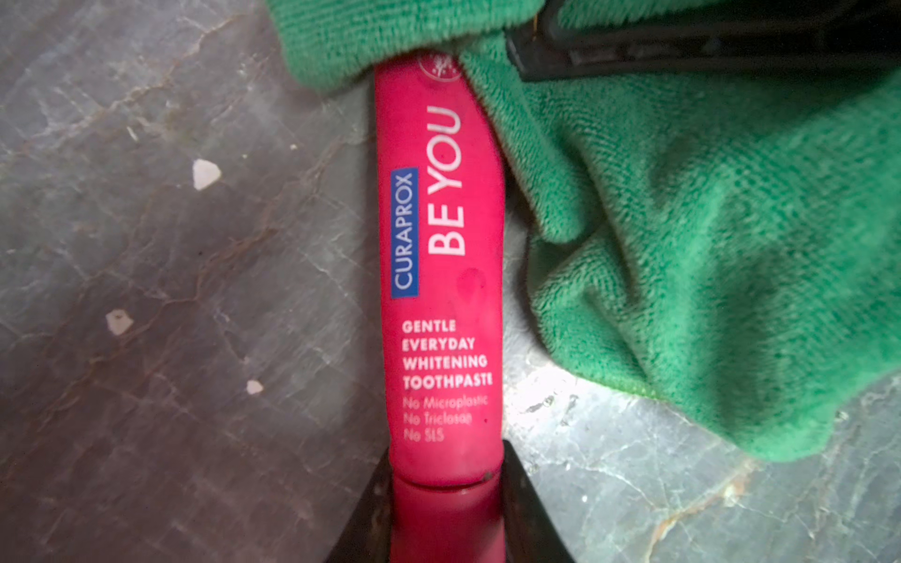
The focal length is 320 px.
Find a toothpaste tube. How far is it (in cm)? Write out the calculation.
Position in the image: (442, 273)
Edges: (381, 309), (502, 306)
Apparent size = √((502 - 381)² + (309 - 306)²) = 121 px
Physical size ≈ 3.1 cm
Depth = focal length · physical size / apparent size = 320 · 3.1 / 121 = 8.2 cm
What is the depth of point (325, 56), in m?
0.082
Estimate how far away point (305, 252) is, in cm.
9.9
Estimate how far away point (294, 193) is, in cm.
10.0
